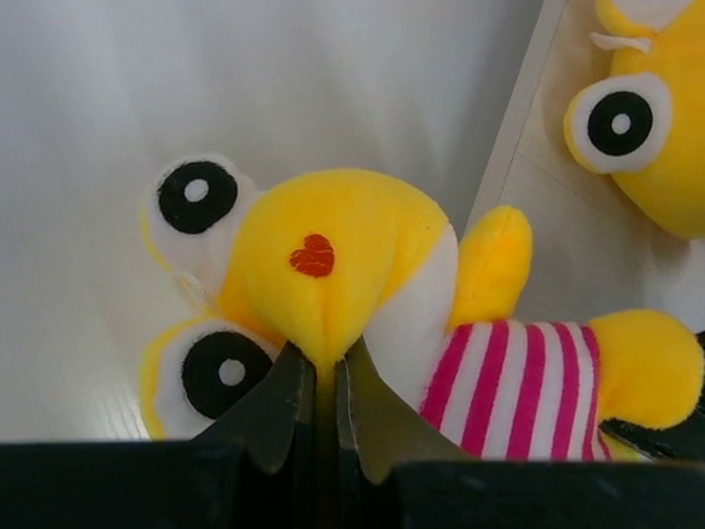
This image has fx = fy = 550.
Prompt: Depth estimate for point (14, 137), please. Report lengths in inches.
Response: Roughly 8.1 inches

Prompt: how far away is point (513, 343) from the camera in this shot
Report lengths in inches.
Response: Roughly 6.5 inches

Prompt: does point (186, 168) exceed 3 inches in distance from the camera
Response: Yes

